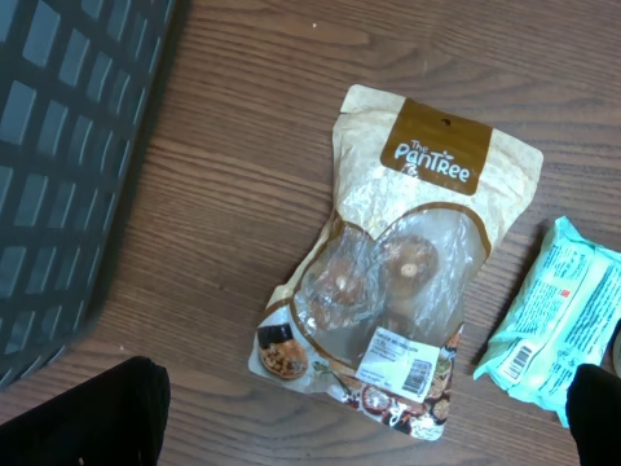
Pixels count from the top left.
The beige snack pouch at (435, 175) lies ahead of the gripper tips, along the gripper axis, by 8.0 inches.
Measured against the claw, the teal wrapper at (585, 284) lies right.
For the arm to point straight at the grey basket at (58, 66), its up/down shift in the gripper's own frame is 2.2 inches up.
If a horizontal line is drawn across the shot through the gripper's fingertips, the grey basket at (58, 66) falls above it.
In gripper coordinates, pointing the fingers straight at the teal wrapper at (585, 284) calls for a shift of 5.9 inches right and 3.3 inches down.
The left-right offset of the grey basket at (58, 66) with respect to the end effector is 5.6 inches left.
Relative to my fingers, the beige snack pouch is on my right.
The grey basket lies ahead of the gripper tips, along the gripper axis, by 5.4 inches.
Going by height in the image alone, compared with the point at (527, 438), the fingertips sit higher.
